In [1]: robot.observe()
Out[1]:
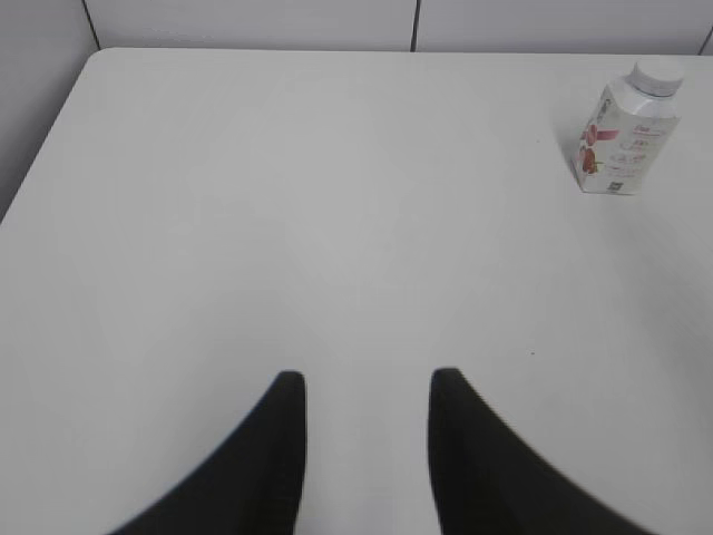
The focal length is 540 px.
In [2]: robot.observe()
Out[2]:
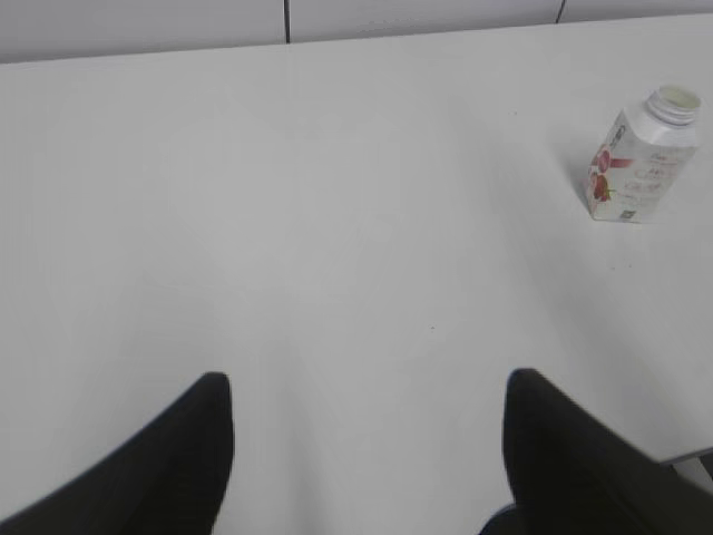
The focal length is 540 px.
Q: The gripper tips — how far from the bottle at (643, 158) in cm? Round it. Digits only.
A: 36
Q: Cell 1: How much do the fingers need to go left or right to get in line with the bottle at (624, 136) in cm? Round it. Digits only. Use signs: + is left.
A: -21
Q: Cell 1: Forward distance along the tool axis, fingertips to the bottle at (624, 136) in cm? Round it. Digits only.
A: 35
